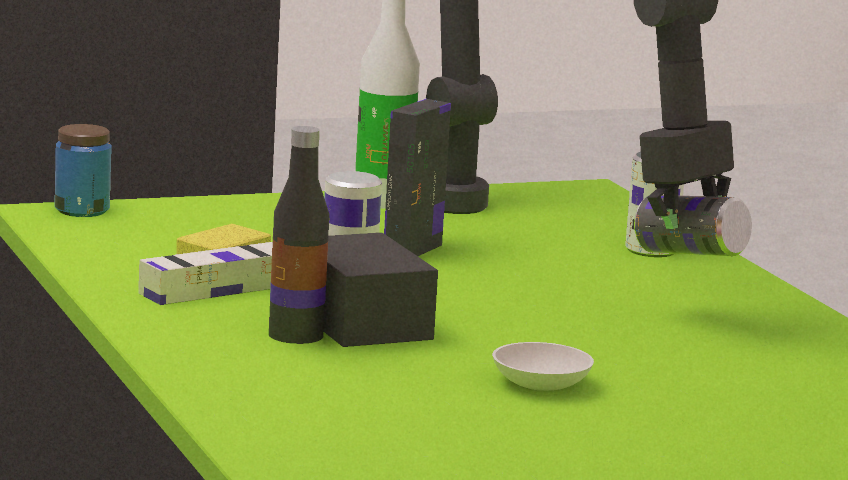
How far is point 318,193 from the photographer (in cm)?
280.4

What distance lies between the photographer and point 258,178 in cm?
444.2

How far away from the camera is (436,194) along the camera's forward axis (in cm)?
320.2

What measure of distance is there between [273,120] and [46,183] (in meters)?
0.400

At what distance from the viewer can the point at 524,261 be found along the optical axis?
3195 mm

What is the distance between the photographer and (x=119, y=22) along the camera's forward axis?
4276mm

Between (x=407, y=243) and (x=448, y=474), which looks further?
(x=407, y=243)

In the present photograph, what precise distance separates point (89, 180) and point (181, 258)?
0.328 m

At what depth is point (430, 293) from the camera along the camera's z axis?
285.4 cm

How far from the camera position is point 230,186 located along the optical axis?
4.427 meters

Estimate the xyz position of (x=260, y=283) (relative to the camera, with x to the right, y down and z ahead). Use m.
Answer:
(-0.188, 0.050, 3.009)

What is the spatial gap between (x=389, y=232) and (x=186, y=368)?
50.7 cm

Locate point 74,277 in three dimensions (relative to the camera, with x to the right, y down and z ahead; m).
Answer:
(-0.403, 0.043, 3.020)

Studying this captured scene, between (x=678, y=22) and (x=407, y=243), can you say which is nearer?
(x=678, y=22)

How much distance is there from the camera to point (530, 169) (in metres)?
7.468

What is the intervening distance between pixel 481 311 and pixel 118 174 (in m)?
1.490

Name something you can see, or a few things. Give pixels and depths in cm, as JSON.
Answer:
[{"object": "jar", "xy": [83, 170], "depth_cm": 325.0}, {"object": "box", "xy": [417, 175], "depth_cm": 314.7}]

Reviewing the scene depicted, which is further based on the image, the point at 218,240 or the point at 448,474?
the point at 218,240
